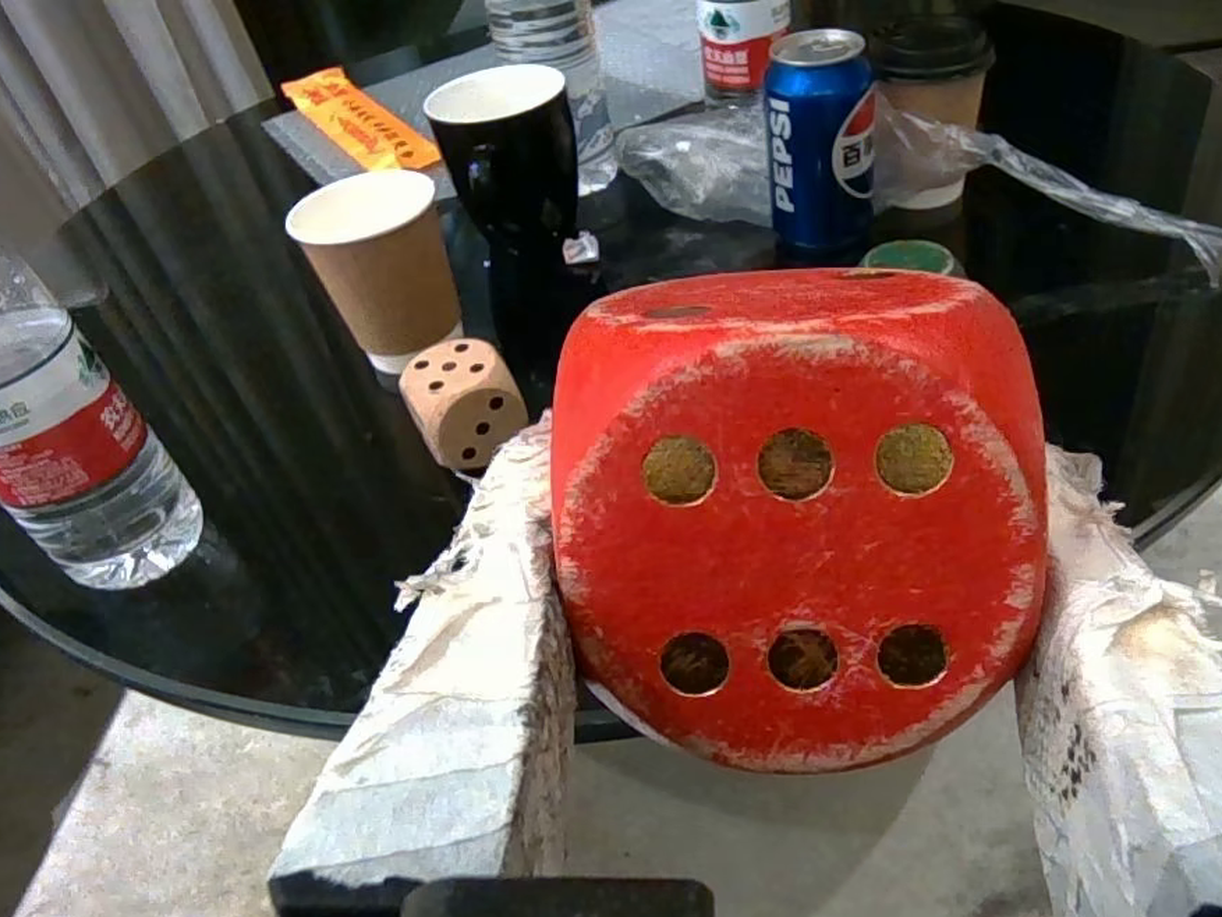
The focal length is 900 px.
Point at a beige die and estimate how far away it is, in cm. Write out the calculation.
Position in the image: (464, 404)
Edge pixels: (418, 429), (515, 380)
Span in the image = sqrt((515 - 418)^2 + (429 - 380)^2) = 109 px
Real span ≈ 5.3 cm
Distance = focal length * real span / span in the image = 900 * 5.3 / 109 = 43.8 cm
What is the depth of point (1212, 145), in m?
0.619
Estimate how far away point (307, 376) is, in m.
0.549
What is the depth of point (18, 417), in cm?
36.1
